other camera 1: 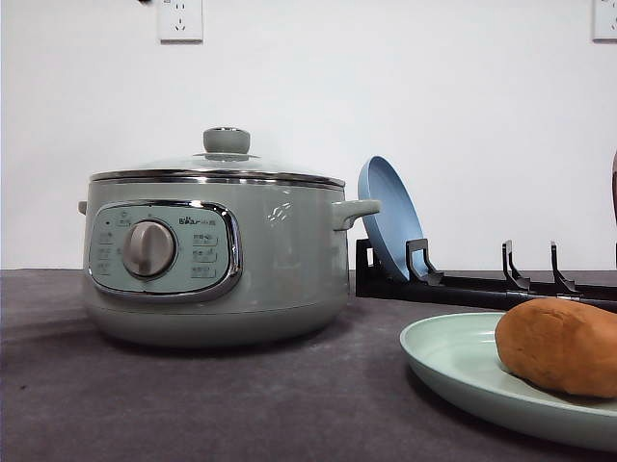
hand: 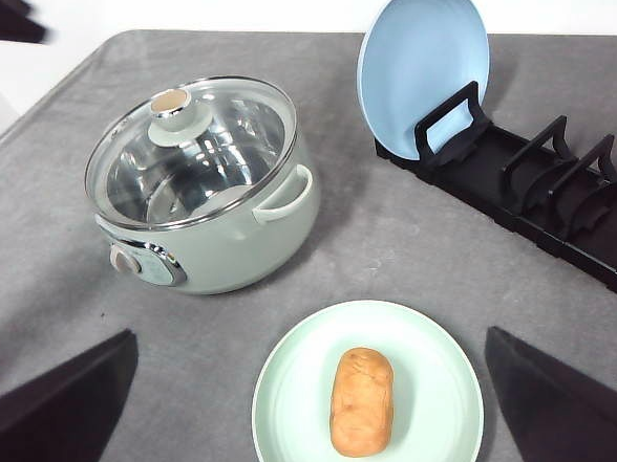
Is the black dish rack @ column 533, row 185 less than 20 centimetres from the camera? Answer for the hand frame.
No.
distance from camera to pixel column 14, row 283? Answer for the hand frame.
~64 centimetres.
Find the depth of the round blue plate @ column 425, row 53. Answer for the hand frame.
~57 centimetres.
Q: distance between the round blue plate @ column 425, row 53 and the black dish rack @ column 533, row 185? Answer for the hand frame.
~20 centimetres.
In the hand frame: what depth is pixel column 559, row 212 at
~50 centimetres.
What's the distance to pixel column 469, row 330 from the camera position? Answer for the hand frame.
~46 centimetres.
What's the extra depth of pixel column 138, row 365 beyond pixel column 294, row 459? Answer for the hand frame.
~10 centimetres.
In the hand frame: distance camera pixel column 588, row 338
~43 centimetres.
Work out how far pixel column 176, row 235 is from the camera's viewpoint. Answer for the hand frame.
~45 centimetres.
